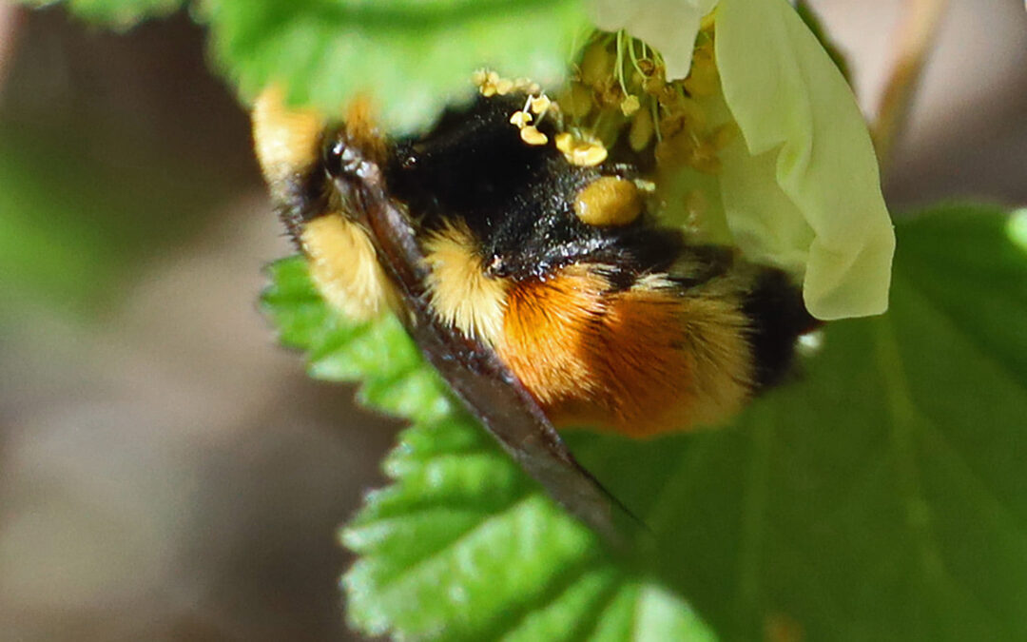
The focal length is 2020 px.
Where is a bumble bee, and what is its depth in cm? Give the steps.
Location: (529, 278)
Edges: (258, 138), (763, 388)
Apparent size = sqrt((763 - 258)^2 + (388 - 138)^2) = 563 px
Physical size ≈ 1.5 cm
Depth = focal length * physical size / apparent size = 2020 * 1.5 / 563 = 5.4 cm
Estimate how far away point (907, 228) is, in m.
0.07
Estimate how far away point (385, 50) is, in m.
0.05
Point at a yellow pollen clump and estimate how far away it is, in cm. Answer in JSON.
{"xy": [608, 203], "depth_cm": 5.5}
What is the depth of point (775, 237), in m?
0.06
